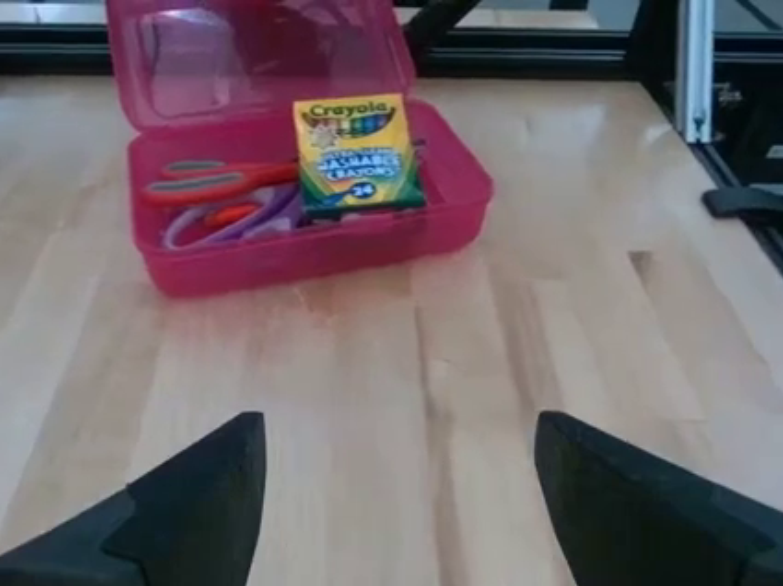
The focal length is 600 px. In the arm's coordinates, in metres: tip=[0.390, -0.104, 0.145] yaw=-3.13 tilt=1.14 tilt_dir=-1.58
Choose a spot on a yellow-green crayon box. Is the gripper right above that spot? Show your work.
Yellow-green crayon box: at (354, 155)
Spot straight below the gripper: below the image
Offset right in the image ≈ -0.005 m
Offset up in the image ≈ 0.273 m
Image right, in the arm's axes = (cos(yaw), sin(yaw)) = (cos(-3.13), sin(-3.13)) = (-1.000, -0.012)
Image up, in the arm's axes = (-sin(yaw), cos(yaw)) = (0.012, -1.000)
Move = offset right × image right + offset up × image up = -0.005 × (-1.000, -0.012) + 0.273 × (0.012, -1.000) = (0.008, -0.273) m
New position = tip + move = (0.390, -0.104) + (0.008, -0.273) = (0.398, -0.377) m
Distance to move = √(0.008² + (-0.273)²) = 0.273 m
Lined up (within 0.02 m)? 0.273 ≥ 0.02, so no
